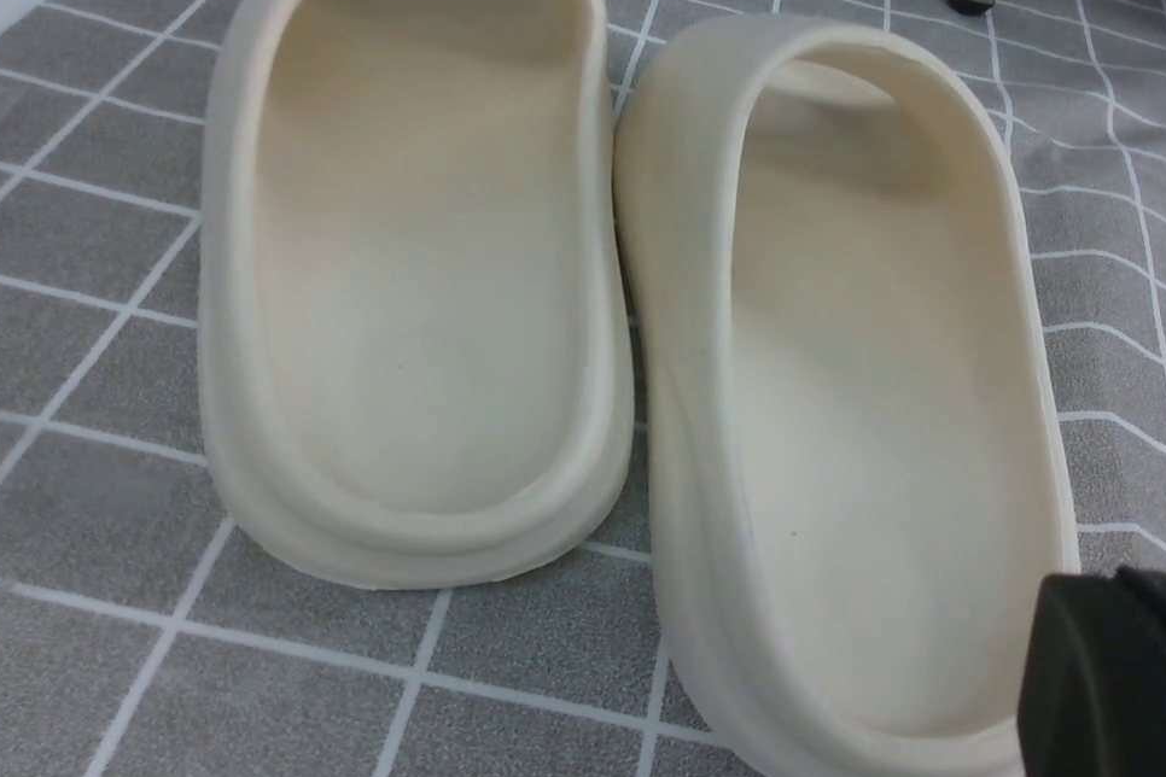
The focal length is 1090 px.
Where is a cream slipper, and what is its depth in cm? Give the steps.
Position in the image: (846, 366)
Opposite edges: (648, 433), (1052, 393)
Apparent span = √((1052 − 648)² + (433 − 393)²) = 406 px
Actual span ≈ 9.7 cm
Distance from the camera = focal length × actual span / apparent span = 1090 × 9.7 / 406 = 26.0 cm
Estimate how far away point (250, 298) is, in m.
0.231
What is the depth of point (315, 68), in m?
0.299
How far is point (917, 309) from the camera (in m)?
0.299
